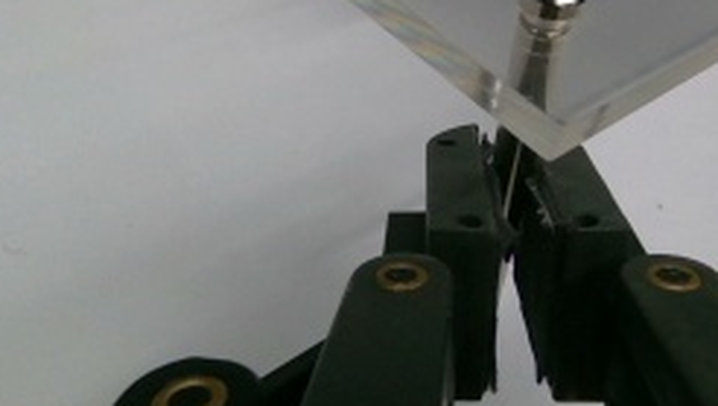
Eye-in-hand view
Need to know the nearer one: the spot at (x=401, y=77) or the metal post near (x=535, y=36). The metal post near (x=535, y=36).
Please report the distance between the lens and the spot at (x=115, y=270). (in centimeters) That's 13.0 centimeters.
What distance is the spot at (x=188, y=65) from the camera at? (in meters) About 0.159 meters.
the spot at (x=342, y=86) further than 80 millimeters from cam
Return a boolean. true
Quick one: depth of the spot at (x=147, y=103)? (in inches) Estimated at 6.0 inches.
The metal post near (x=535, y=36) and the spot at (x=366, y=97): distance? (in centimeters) 8.4 centimeters
